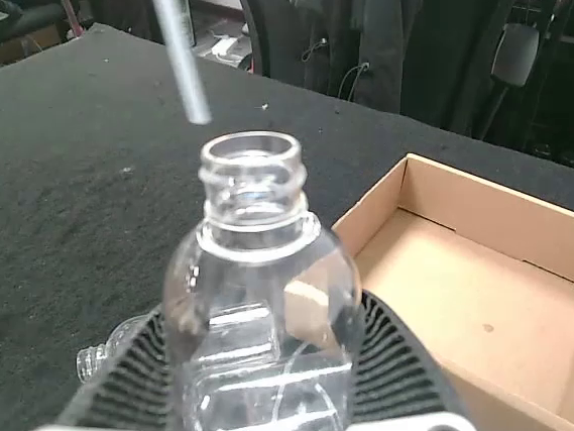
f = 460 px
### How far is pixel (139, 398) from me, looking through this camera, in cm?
around 9.1 centimetres

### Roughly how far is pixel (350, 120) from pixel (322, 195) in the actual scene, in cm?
around 11.2 centimetres

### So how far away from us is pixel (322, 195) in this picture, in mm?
around 364 millimetres

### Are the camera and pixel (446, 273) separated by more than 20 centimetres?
yes

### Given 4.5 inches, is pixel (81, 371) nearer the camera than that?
no

